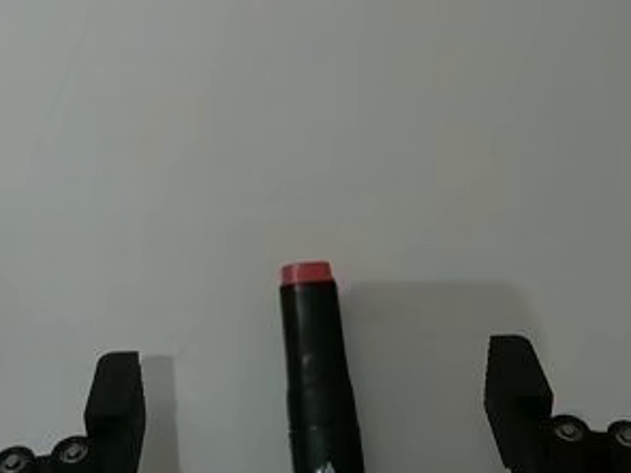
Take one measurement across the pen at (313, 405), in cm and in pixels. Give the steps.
Real size ≈ 1.5 cm
Opposite edges: (288, 409), (354, 401)
Apparent size = √((354 - 288)² + (409 - 401)²) = 66 px
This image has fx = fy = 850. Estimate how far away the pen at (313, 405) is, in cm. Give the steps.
Depth = focal length × real size / apparent size = 850 × 1.5 / 66 = 19.3 cm
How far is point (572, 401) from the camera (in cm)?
21.1
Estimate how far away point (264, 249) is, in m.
0.22
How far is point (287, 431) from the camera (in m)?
0.20
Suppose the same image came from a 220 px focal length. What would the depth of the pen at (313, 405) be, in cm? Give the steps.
Depth = focal length × real size / apparent size = 220 × 1.5 / 66 = 5.0 cm
